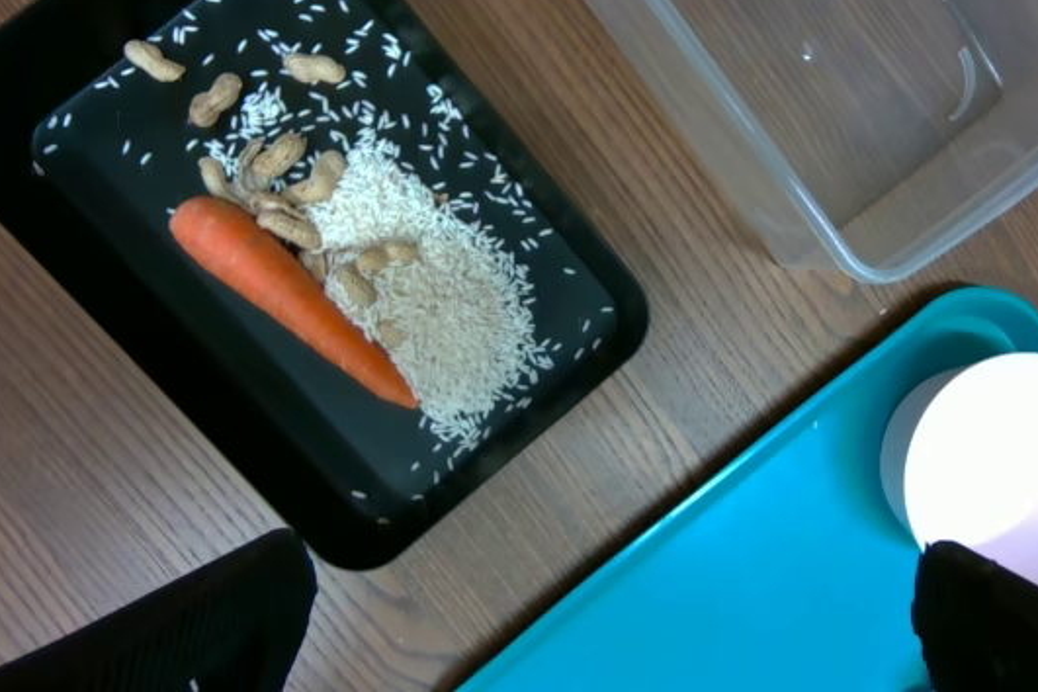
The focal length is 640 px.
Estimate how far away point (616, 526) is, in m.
0.331
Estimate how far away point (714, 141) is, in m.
0.289
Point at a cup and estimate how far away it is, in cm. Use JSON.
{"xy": [1007, 458], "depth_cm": 33.3}
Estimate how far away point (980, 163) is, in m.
0.314
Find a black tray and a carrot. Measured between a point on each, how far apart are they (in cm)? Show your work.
Black tray: pixel (237, 372), depth ≈ 30.6 cm
Carrot: pixel (233, 249), depth ≈ 27.9 cm
Offset in the image plane ≈ 5.8 cm
Depth offset = 30.6 − 27.9 = 2.7 cm
Straight-line distance = √(offset in the image plane² + depth offset²) = √(5.8² + 2.7²) = 6.4 cm
